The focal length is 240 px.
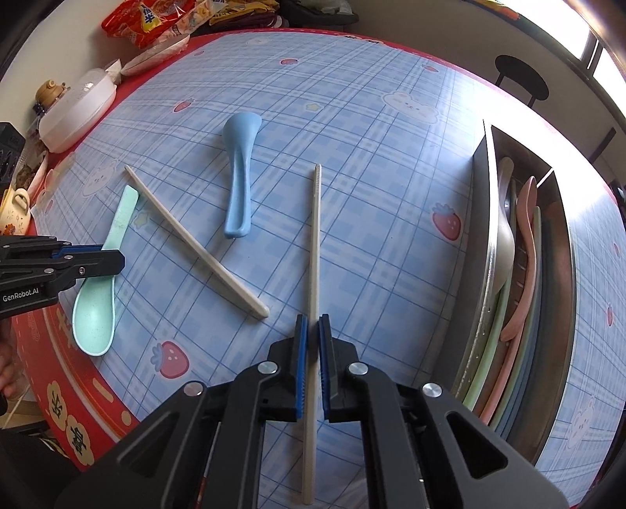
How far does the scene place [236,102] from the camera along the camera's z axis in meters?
0.219

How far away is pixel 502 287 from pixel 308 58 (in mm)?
368

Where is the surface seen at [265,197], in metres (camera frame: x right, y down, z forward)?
(-0.032, -0.045, 0.165)

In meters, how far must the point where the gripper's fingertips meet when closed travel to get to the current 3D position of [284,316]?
0.017

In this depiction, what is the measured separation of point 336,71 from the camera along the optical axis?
242mm

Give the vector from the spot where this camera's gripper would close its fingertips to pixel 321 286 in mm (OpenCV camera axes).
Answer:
(5, -21, 10)

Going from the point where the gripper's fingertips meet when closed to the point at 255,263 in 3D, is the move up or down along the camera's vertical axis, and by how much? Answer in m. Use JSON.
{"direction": "up", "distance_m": 0.035}

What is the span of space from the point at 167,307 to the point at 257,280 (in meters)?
0.066

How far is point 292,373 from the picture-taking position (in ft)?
0.263

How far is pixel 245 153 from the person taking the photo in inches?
6.64

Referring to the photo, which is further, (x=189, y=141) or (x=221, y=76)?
(x=221, y=76)

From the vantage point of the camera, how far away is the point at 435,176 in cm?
16.9

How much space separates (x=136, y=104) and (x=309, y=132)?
1.114 feet

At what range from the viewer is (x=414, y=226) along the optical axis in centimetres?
15.2

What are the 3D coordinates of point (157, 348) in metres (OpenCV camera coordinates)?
(-0.100, 0.058, 0.127)

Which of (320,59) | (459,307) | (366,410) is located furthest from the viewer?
(320,59)

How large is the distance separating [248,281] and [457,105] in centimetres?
31.6

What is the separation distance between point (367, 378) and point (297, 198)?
0.411ft

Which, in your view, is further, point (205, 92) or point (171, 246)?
point (205, 92)

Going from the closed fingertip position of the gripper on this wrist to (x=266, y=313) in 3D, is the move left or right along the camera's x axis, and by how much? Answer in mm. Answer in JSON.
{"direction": "left", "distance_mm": 26}

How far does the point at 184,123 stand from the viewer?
0.691 feet

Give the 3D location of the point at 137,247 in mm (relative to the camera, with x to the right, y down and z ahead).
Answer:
(-138, -10, 155)

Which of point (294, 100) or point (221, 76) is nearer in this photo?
point (294, 100)

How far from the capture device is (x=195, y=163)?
0.183 metres

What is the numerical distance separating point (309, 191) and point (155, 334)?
146mm

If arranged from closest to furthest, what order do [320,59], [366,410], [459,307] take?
[366,410], [459,307], [320,59]

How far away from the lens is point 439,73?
0.838ft
